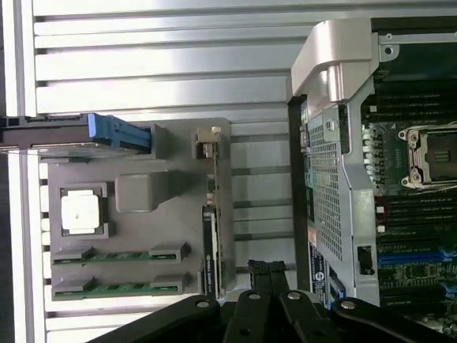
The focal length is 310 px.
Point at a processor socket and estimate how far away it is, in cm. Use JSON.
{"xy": [443, 151], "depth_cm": 36.5}
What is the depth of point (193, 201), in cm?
36.9
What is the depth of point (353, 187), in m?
0.21
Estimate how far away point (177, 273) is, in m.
0.36
